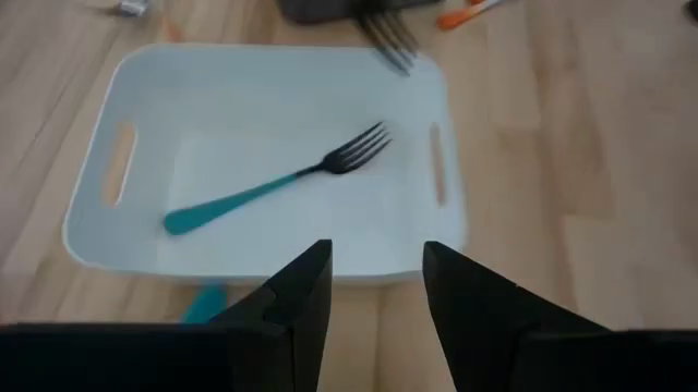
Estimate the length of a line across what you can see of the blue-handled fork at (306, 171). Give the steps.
Real size ≈ 17.6 cm
Edge pixels: (167, 232), (388, 136)
Size in the image = √((388 - 167)² + (232 - 136)²) = 241 px
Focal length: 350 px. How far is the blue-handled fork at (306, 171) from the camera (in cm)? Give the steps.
Distance = focal length · real size / size in the image = 350 · 17.6 / 241 = 25.6 cm
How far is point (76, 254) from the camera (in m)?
0.16
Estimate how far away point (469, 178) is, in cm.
27.9
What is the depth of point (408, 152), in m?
0.28
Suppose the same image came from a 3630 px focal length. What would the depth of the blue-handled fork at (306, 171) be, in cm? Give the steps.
Distance = focal length · real size / size in the image = 3630 · 17.6 / 241 = 265.1 cm
